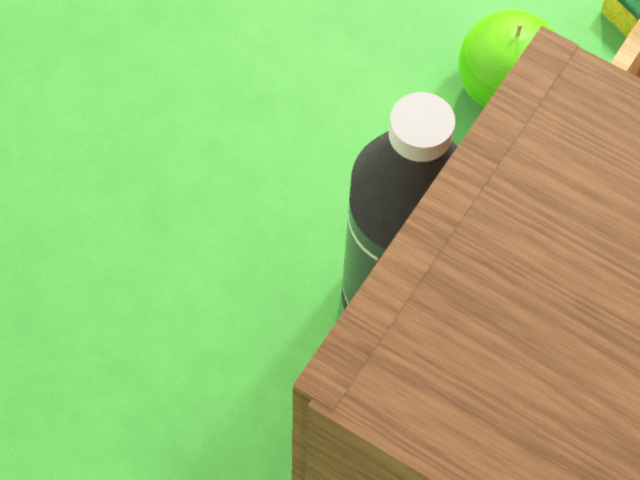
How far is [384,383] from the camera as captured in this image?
0.547 m

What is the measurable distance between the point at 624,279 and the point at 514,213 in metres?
0.050

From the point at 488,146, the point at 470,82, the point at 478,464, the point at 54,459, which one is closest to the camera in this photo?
the point at 478,464

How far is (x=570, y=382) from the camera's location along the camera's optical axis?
1.799 feet

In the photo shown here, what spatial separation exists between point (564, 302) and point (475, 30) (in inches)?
13.76

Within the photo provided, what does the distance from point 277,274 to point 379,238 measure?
0.139 meters

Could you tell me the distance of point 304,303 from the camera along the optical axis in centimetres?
84.8

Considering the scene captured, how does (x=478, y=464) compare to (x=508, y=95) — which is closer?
(x=478, y=464)

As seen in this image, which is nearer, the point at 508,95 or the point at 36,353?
the point at 508,95

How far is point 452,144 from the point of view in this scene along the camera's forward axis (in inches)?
27.94

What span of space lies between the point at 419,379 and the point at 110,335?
12.93 inches

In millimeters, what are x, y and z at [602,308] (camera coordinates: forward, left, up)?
(562, -108, -26)

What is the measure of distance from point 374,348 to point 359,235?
199mm

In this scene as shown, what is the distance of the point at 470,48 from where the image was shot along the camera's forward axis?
0.875 m

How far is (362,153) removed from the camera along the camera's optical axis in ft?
2.401

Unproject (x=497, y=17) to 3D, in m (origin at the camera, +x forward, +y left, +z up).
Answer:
(0.876, -0.106, 0.133)

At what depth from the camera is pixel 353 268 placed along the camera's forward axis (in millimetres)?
785

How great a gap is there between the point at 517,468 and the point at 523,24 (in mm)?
401

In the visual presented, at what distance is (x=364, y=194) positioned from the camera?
719mm

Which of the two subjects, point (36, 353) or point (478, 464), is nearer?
point (478, 464)

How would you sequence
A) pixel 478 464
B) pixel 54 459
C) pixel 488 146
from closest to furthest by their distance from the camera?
pixel 478 464
pixel 488 146
pixel 54 459

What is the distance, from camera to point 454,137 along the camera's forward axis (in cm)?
90.1

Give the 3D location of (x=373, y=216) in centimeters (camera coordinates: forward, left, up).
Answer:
(71.9, -2.6, 1.2)
